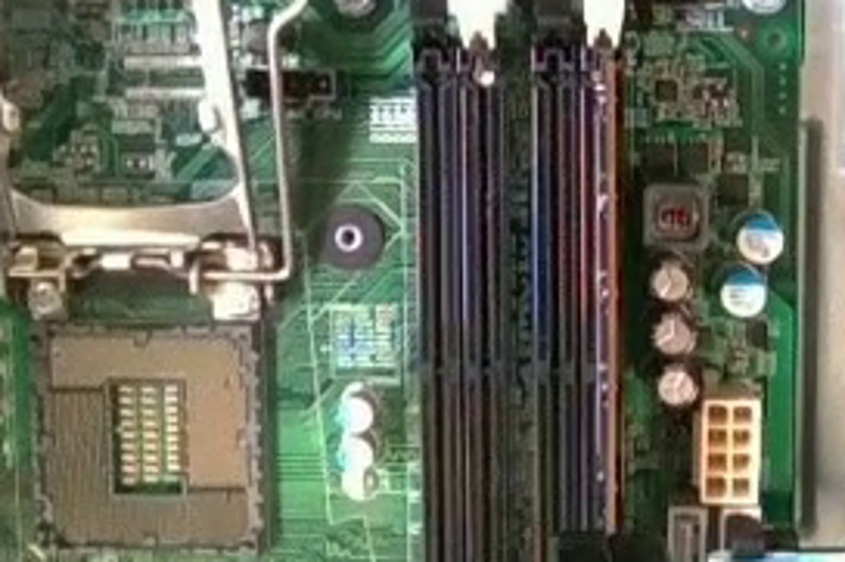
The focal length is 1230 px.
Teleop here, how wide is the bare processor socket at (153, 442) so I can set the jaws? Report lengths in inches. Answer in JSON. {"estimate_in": 1.6}
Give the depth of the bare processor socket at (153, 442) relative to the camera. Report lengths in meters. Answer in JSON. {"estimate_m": 0.224}
